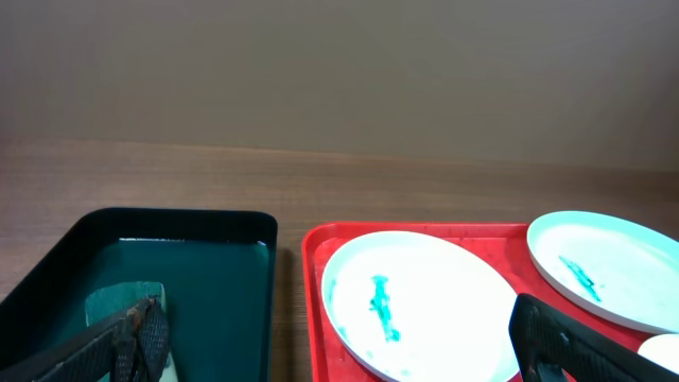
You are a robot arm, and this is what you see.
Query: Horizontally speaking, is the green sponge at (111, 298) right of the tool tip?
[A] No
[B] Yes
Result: A
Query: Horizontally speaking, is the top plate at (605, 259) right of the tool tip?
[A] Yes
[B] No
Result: A
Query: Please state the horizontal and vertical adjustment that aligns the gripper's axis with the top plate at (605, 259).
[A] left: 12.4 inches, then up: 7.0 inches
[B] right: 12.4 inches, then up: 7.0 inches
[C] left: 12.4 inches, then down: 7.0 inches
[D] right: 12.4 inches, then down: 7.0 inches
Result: D
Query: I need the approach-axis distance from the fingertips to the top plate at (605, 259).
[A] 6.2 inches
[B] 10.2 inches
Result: B
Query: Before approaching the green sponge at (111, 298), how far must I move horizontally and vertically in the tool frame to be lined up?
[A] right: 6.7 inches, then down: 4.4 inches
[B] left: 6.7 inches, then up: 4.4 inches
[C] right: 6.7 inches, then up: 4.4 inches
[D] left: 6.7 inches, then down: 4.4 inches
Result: D
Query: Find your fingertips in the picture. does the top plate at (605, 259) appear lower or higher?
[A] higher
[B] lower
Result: A
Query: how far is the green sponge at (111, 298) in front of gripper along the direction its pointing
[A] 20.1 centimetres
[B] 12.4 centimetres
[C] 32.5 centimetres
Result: B
